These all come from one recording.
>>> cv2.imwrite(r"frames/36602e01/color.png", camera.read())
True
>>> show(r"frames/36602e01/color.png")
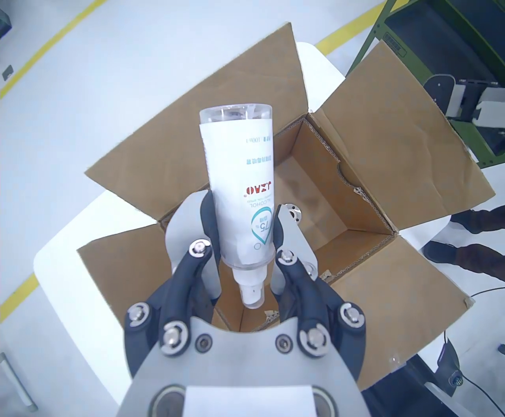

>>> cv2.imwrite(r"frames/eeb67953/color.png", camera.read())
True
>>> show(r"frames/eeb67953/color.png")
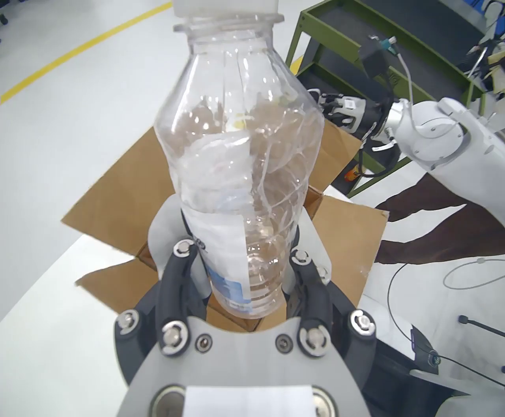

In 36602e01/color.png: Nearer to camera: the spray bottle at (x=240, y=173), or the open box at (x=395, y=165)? spray bottle
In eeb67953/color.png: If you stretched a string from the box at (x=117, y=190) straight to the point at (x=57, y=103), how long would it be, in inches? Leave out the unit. 66.0
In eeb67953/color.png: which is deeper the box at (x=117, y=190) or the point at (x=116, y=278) box at (x=117, y=190)
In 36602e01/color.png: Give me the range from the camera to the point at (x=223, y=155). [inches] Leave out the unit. 3.9
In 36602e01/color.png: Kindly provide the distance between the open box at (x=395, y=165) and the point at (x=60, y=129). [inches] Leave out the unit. 70.2
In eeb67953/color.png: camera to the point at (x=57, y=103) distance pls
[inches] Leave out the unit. 48.5
